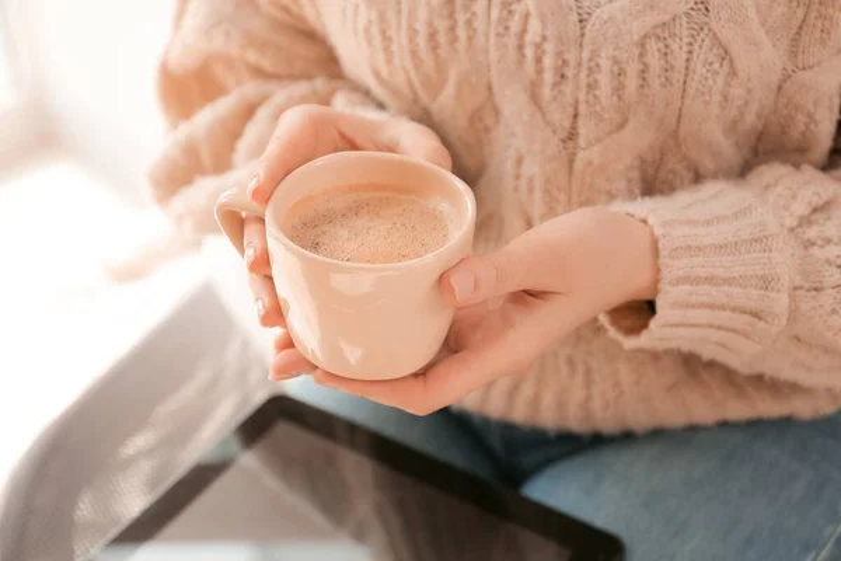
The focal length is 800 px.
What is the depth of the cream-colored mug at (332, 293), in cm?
44.6
